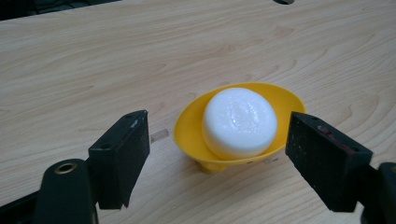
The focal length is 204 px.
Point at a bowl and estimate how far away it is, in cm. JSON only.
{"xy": [186, 132], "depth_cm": 18.3}
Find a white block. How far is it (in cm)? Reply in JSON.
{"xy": [239, 122], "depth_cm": 16.9}
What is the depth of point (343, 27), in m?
0.358
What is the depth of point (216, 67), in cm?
28.7
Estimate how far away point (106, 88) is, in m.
0.256
